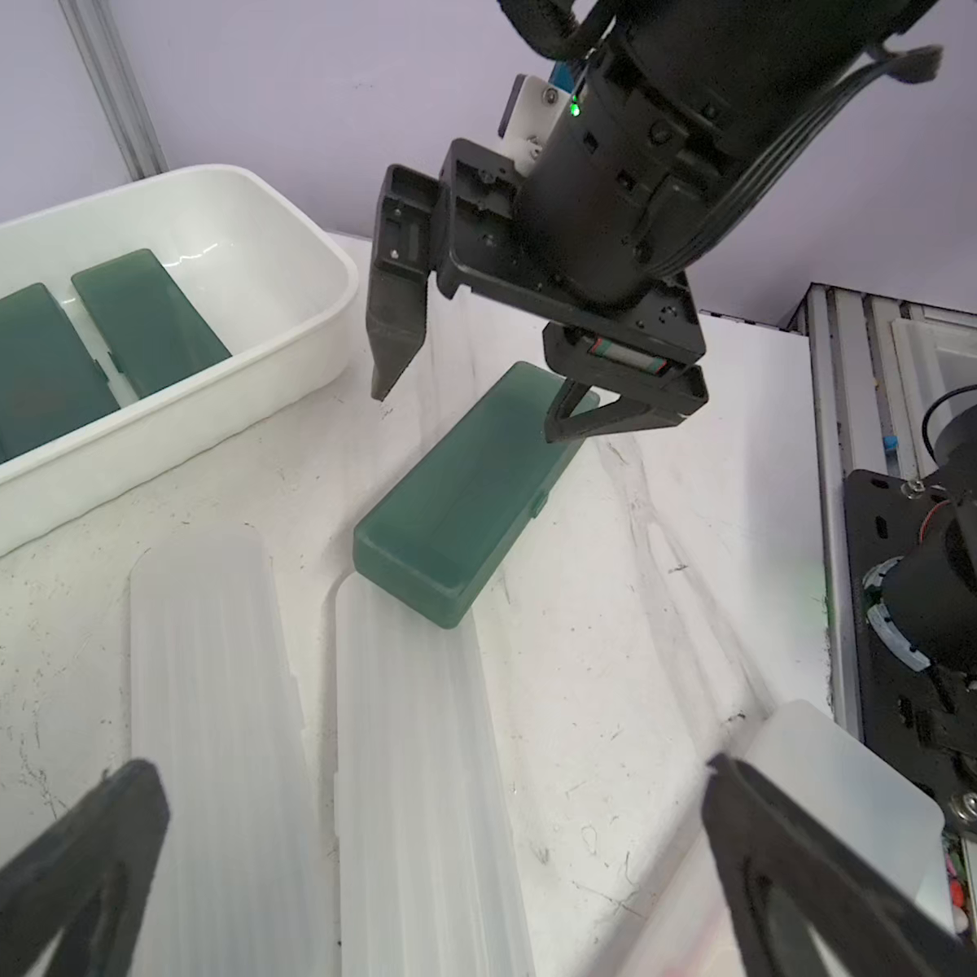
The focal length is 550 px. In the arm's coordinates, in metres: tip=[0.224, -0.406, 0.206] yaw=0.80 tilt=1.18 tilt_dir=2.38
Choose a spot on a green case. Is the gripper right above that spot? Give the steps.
Green case: pixel (437, 534)
Spot straight below the gripper: (452, 906)
Gap right in the picture ~ -0.006 m
Gap up in the picture ~ 0.147 m
Picture right, in the arm's axes = (cos(yaw), sin(yaw)) = (cos(0.80), sin(0.80)) = (0.697, 0.717)
Picture up, in the arm's axes = (-sin(yaw), cos(yaw)) = (-0.717, 0.697)
Move = gap right * picture right + gap up * picture up = -0.006 * (0.697, 0.717) + 0.147 * (-0.717, 0.697) = (-0.110, 0.098) m
New position = tip + move = (0.224, -0.406) + (-0.110, 0.098) = (0.114, -0.308) m
Length of the move = sqrt((-0.110)**2 + 0.098**2) = 0.147 m
Lined up (within 0.02 m)? 0.147 >= 0.02, so no
